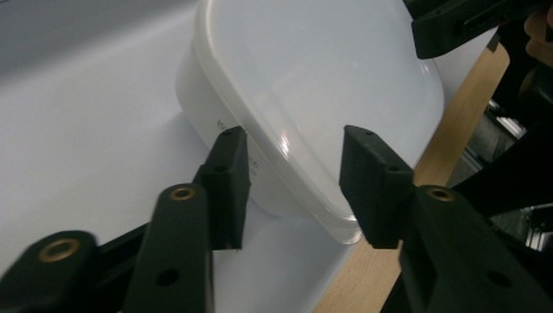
For this image, is pixel 137,44 less than 89 millimeters away from the camera?
no
For this image, is pixel 312,295 less than 240 millimeters away from the camera?
yes
For this image, is pixel 17,168 less than 200 millimeters away from the camera?
yes
For this image, is pixel 320,227 less than 70 millimeters away from the camera?
no
For this image, is pixel 94,41 less than 90 millimeters away from the camera?
no
